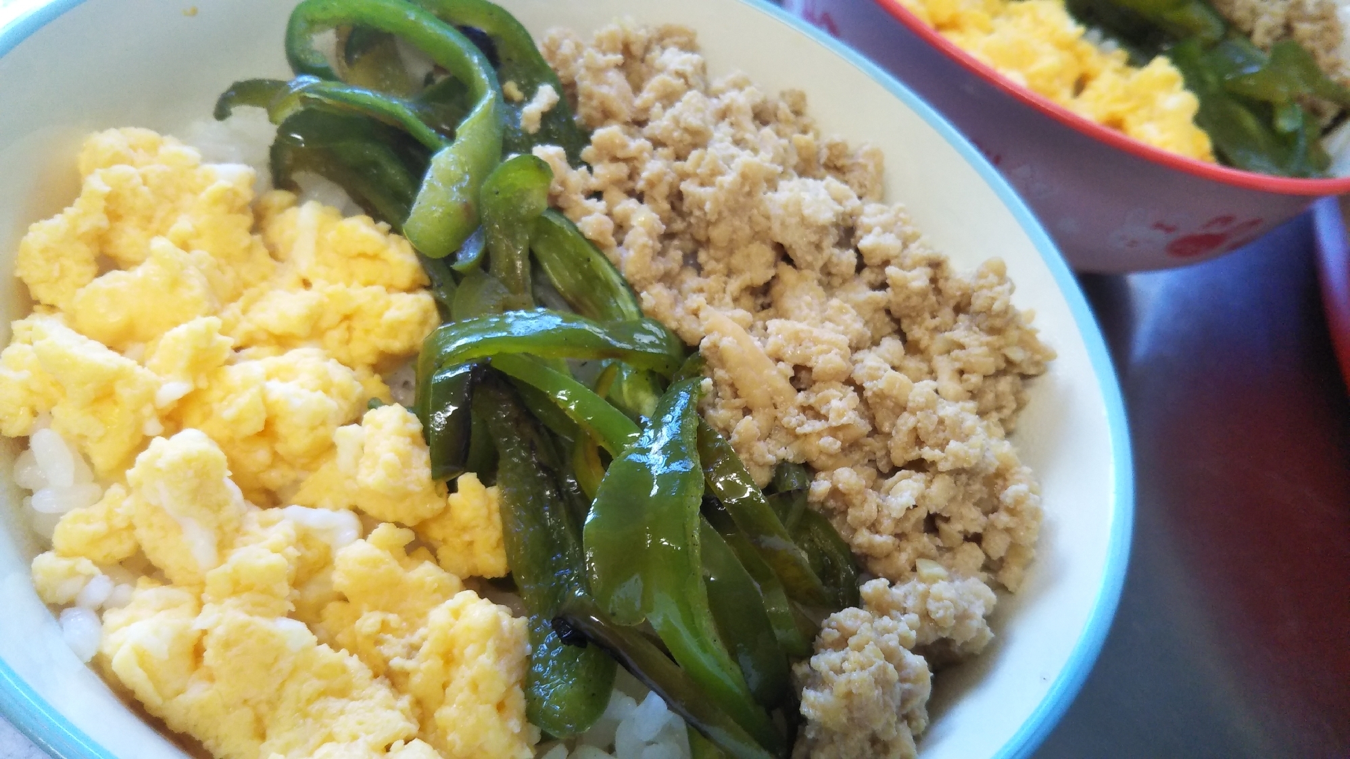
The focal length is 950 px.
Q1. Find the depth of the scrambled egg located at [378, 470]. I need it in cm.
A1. 12.4

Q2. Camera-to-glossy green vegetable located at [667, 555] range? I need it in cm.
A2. 11.6

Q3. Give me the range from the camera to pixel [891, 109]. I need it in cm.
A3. 16.8

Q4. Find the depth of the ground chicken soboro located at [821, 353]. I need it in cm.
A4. 13.9

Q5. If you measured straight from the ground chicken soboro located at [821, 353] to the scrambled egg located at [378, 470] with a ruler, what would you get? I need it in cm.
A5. 6.4

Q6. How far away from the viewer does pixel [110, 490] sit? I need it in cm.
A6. 12.0

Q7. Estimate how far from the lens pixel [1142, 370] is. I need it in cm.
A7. 20.6

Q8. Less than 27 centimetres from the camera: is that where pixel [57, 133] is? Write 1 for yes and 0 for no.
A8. 1

